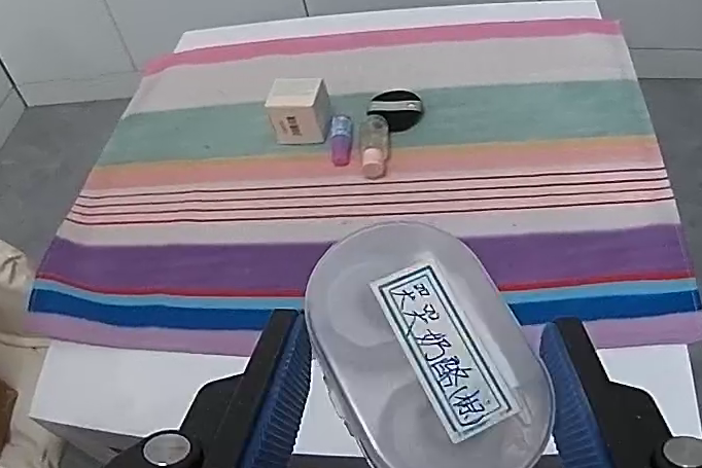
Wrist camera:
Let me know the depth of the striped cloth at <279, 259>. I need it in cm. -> 53.6 cm
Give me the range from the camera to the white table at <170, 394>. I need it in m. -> 0.456 m
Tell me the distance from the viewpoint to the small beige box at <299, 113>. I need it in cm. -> 59.1 cm
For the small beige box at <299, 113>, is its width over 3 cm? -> yes
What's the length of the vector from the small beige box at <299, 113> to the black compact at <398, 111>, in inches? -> 3.9 in
